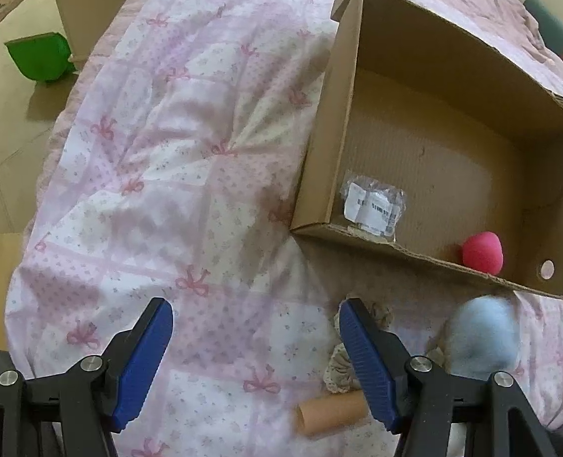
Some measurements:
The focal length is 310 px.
<question>closer one? the surface at (226, 41) / the surface at (319, 186)
Answer in a sentence.</question>
<answer>Out of the surface at (226, 41) and the surface at (319, 186), closest to the camera is the surface at (319, 186).</answer>
<question>Camera distance of the surface at (186, 221)? Answer in a sentence.</question>
<answer>The surface at (186, 221) appears at a camera distance of 21.6 cm.</answer>
<question>Under 31 cm from the camera, the surface at (223, 293)? Write 1 for yes and 0 for no.</question>
<answer>1</answer>
<question>Let me know the depth of the surface at (93, 51). Answer in a sentence.</question>
<answer>From the lens, the surface at (93, 51) is about 24.1 cm away.</answer>
<question>Estimate depth: the surface at (519, 213). Answer in a sentence.</question>
<answer>From the viewpoint of this photo, the surface at (519, 213) is 28.6 cm away.</answer>
<question>More than 50 cm between the camera and the surface at (440, 250)? Write 1 for yes and 0 for no.</question>
<answer>0</answer>
